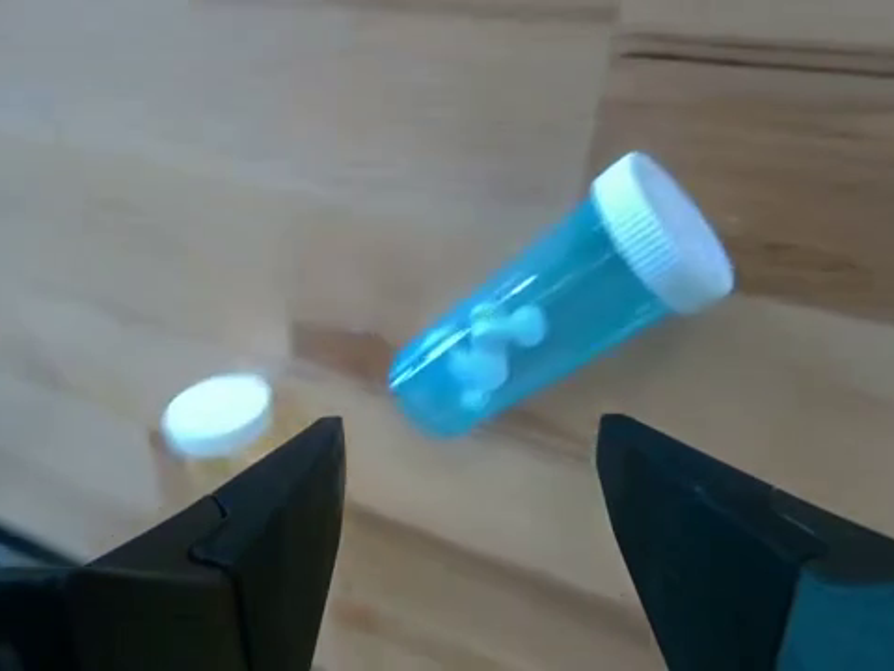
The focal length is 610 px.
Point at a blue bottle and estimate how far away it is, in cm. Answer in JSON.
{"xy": [552, 299], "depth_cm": 10.6}
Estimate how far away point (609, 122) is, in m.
0.105
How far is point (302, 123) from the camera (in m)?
0.128
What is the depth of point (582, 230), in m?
0.100
